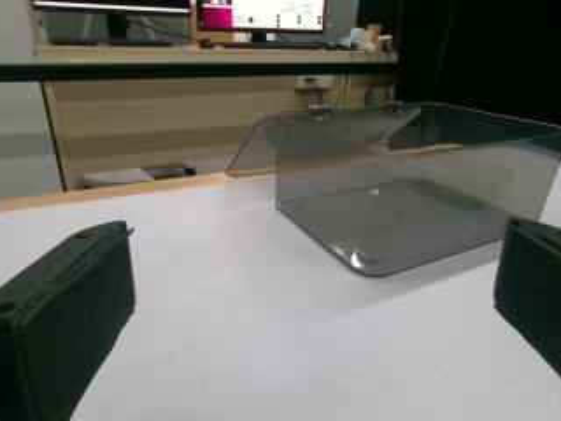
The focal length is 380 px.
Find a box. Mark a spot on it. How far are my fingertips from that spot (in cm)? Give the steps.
Where the fingertips would meet: pixel (307, 235), depth: about 11.4 cm
Box: pixel (405, 178), depth: about 26.0 cm
Forward = object depth - fingertip depth = 26.0 - 11.4 = 14.6 cm
Right of the fingertips: about 8.0 cm
Down from the fingertips: about -2.9 cm
Distance = sqrt(forward^2 + right^2 + down^2) = sqrt(14.6^2 + 8.0^2 + (-2.9)^2) = 16.9 cm
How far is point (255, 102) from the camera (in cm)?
154.9
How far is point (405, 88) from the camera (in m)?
1.507
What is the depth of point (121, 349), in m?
0.219
